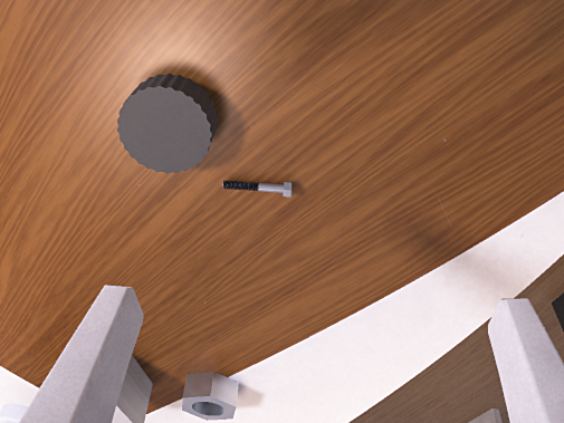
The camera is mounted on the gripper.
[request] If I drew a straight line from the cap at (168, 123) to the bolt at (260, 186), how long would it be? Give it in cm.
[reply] I'd say 4.9 cm.
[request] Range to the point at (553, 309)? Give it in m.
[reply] The depth is 1.543 m.
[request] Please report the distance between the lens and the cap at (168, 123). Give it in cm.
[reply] 16.3 cm or so.
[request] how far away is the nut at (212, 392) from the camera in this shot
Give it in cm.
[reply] I'd say 28.5 cm.
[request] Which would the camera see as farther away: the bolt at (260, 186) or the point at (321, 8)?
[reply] The bolt at (260, 186).
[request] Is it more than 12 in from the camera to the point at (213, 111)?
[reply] No
